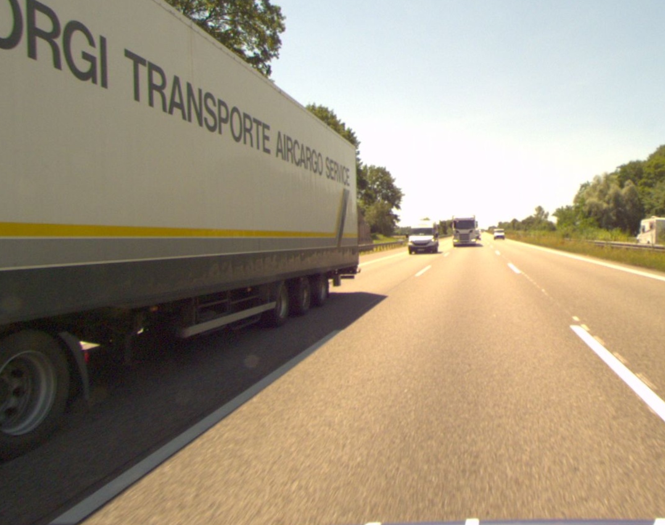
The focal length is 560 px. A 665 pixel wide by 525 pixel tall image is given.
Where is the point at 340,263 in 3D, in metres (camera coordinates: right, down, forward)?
(0.34, 0.01, 13.70)

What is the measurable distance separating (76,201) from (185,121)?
2.06 m

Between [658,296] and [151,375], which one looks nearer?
[151,375]

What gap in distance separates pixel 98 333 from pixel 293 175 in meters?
4.98

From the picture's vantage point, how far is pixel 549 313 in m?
10.4

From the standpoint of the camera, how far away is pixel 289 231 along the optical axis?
10.2m

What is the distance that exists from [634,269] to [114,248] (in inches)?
741

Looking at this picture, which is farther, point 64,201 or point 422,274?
point 422,274

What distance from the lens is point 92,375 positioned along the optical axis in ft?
18.3

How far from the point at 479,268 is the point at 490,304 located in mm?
11694

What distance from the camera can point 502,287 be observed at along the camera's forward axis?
51.6 ft

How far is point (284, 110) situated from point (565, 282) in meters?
10.4

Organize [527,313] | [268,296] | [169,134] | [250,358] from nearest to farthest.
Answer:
[169,134], [250,358], [268,296], [527,313]

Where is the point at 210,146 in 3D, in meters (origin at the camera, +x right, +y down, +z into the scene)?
(-1.37, -1.43, 7.43)

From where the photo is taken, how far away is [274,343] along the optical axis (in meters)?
9.35

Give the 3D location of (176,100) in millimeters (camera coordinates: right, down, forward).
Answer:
(-1594, -1784, 6707)

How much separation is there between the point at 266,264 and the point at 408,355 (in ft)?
8.78

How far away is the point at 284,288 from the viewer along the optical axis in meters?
10.0

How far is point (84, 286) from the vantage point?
5.26 metres

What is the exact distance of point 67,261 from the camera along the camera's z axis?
519 cm

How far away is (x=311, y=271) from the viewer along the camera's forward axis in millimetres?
11420

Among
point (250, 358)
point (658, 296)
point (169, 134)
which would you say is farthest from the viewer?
point (658, 296)

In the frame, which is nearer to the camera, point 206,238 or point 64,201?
point 64,201
